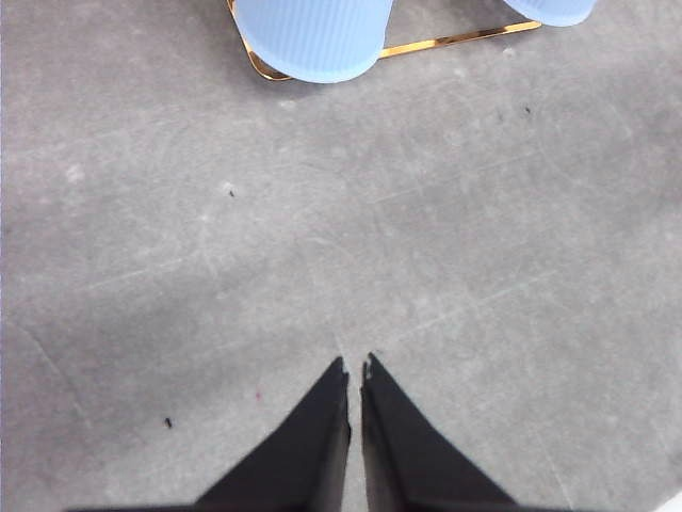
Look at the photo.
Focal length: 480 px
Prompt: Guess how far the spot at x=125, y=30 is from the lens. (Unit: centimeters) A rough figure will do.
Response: Its depth is about 29 centimeters.

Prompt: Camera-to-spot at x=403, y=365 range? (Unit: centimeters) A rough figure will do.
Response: The spot at x=403, y=365 sits about 27 centimeters away.

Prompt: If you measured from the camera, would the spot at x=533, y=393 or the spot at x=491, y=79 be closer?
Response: That's the spot at x=533, y=393.

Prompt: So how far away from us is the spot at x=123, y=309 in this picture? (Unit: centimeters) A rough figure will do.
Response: Estimated at 25 centimeters.

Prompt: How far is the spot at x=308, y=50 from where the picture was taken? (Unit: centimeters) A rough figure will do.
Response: Depth: 25 centimeters.

